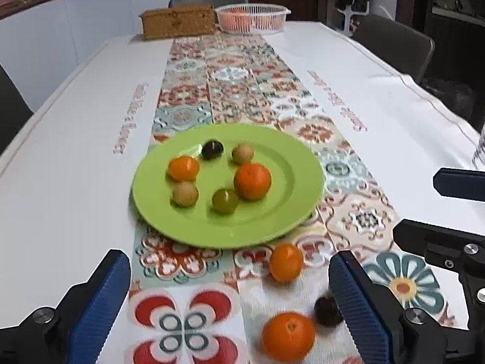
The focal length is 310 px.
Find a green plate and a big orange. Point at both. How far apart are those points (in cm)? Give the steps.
Green plate: pixel (295, 169), depth: about 36.5 cm
Big orange: pixel (287, 335), depth: about 19.1 cm
Gap across the image: about 12.3 cm
Depth gap = 36.5 - 19.1 = 17.4 cm
Straight-line distance = sqrt(gap across the image^2 + depth gap^2) = sqrt(12.3^2 + 17.4^2) = 21.3 cm
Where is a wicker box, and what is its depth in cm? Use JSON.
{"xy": [181, 20], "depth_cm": 95.7}
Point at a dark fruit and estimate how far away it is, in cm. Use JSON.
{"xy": [326, 310], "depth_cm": 21.6}
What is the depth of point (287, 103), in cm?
54.0
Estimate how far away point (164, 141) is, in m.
0.412
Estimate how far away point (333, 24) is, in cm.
210.4
